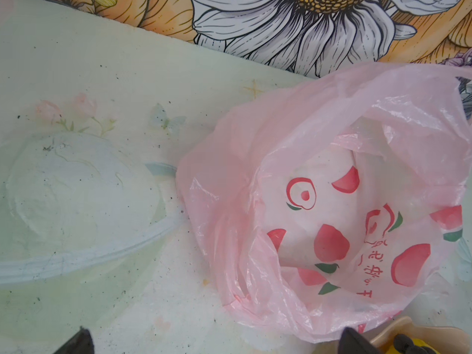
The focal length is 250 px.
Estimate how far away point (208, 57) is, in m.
0.366
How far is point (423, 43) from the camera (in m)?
0.383
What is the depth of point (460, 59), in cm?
41.7
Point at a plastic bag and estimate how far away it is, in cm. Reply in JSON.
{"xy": [352, 203], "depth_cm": 37.3}
